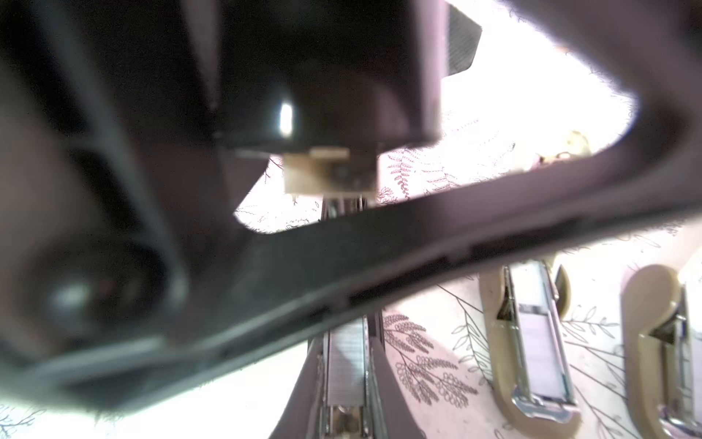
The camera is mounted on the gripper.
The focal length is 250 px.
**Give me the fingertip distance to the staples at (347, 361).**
18mm.

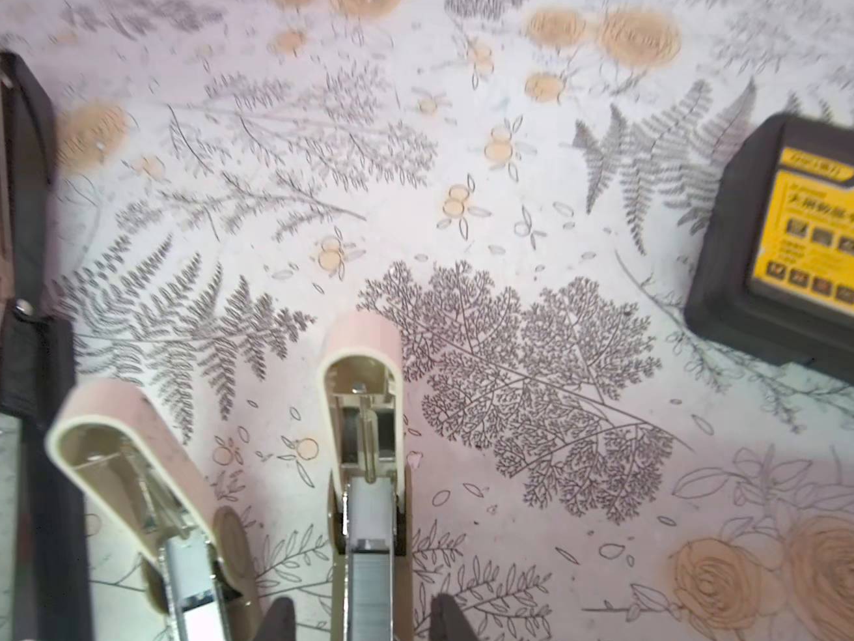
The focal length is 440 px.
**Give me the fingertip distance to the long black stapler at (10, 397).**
150mm.

